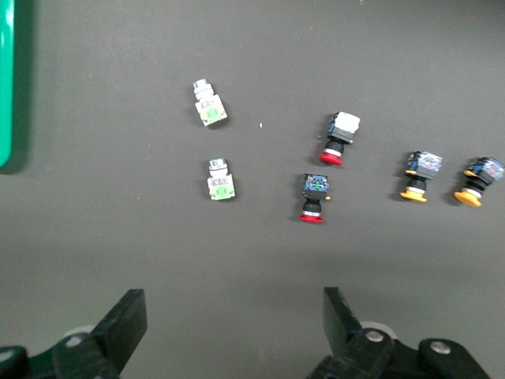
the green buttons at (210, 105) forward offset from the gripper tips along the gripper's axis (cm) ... 29.8
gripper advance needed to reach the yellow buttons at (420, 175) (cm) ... 32.3
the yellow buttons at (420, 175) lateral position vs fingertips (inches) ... 10.7 right
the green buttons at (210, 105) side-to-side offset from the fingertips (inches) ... 2.2 left
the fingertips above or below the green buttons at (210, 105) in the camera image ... below
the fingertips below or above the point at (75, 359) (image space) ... above
